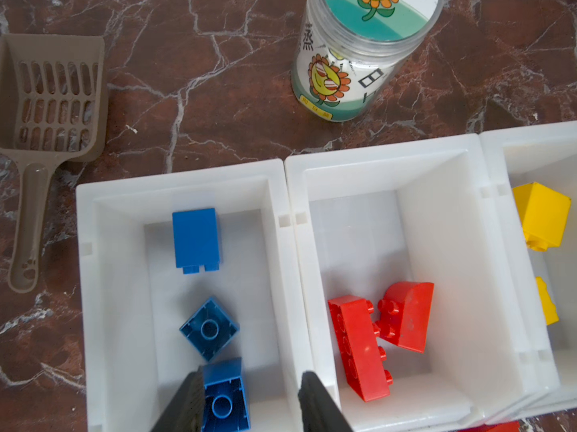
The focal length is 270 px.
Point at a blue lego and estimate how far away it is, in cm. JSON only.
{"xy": [196, 229], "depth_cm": 19.7}
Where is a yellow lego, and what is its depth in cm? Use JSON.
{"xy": [543, 205], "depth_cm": 20.7}
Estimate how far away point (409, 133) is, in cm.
24.9
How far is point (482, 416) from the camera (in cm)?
17.4
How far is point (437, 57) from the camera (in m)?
0.26
